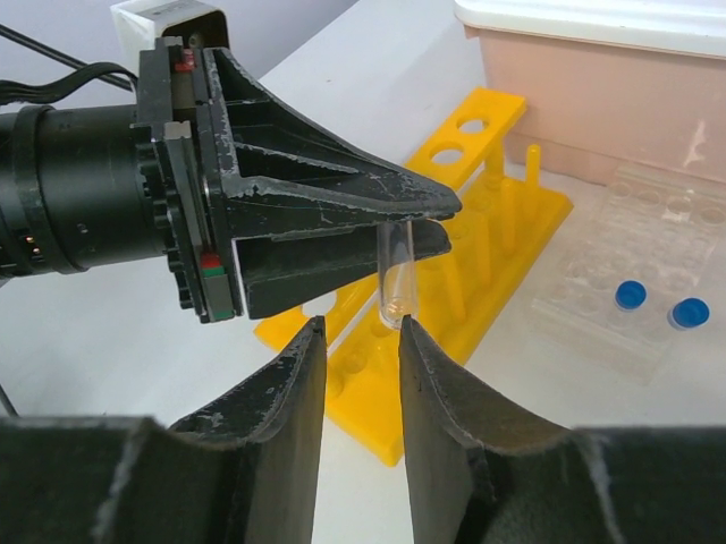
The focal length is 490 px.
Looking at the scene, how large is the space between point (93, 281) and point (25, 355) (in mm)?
84

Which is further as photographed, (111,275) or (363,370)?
(111,275)

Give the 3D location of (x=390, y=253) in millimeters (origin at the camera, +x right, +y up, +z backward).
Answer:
(9, 6, -165)

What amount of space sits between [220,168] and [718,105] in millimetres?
269

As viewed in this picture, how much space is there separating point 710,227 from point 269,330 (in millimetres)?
289

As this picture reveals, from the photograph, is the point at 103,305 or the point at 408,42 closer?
the point at 103,305

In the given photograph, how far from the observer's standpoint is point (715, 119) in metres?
0.268

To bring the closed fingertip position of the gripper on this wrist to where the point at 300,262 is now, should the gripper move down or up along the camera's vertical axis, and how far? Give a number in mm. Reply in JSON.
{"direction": "up", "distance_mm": 20}

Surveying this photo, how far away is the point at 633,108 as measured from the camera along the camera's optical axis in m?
0.294

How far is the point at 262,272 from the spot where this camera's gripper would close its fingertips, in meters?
0.044

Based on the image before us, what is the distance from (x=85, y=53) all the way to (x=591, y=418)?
1.893ft

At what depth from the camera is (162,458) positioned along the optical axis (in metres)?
0.036

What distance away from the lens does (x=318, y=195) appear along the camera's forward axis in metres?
0.152

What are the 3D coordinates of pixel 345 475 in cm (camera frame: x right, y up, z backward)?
(-1.1, -12.4, -29.8)

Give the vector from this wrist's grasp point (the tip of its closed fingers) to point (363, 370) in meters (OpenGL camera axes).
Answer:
(0.000, -0.047, -0.171)

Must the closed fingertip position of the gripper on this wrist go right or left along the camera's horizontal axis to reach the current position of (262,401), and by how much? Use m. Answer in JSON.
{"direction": "left", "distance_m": 0.017}

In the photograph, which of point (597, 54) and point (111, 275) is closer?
point (597, 54)

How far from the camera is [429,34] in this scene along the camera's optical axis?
0.573 meters

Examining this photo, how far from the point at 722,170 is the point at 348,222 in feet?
0.868

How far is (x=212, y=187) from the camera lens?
0.458ft

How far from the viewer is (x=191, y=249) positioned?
0.155 metres

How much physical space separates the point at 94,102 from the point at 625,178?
528mm

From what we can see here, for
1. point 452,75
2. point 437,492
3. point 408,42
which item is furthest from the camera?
point 408,42

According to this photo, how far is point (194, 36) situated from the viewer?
22.5cm

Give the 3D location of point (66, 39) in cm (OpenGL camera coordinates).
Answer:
(-30.2, 23.7, -49.6)

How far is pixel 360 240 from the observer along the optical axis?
0.587ft

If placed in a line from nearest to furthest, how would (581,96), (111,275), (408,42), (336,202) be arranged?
(336,202)
(581,96)
(111,275)
(408,42)
